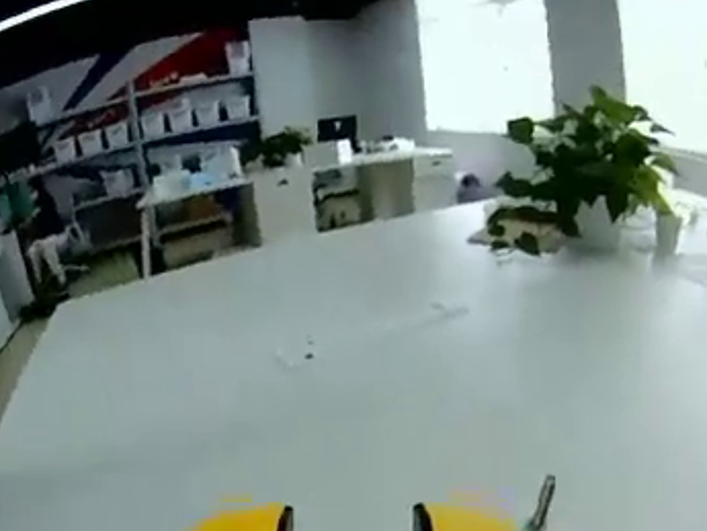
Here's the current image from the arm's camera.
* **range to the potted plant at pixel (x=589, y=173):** 0.780 m
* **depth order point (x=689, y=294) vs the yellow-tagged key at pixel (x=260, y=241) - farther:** Yellow-tagged key not visible
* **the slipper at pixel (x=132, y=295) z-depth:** No slipper in view
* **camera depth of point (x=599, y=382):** 0.453 m
